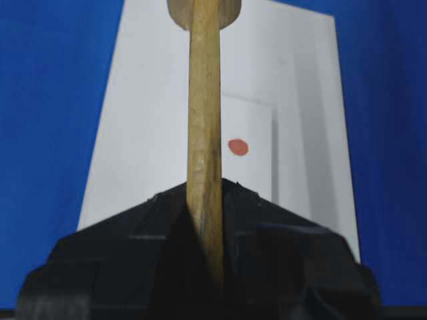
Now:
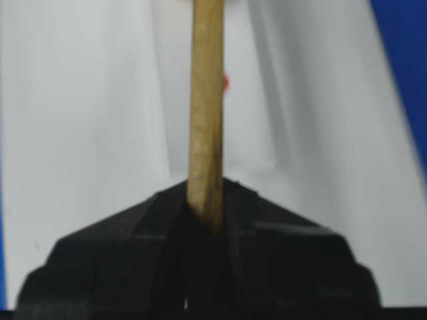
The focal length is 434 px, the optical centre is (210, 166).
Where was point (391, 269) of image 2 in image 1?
out of view
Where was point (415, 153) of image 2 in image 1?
out of view
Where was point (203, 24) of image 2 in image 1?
moved
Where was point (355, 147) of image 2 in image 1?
out of view
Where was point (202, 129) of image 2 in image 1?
moved
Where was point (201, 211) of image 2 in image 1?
moved
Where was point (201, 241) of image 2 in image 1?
moved
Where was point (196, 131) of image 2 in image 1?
moved
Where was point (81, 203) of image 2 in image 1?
out of view
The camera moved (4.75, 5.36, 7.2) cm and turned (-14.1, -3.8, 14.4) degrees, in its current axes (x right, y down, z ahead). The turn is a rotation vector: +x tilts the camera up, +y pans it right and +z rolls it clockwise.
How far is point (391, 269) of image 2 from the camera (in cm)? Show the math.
Same point in image 1: out of view, so can't triangulate
Depth by eye ≈ 23.1 cm
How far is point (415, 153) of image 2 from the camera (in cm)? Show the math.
Same point in image 1: out of view, so can't triangulate
Depth by eye ≈ 25.1 cm
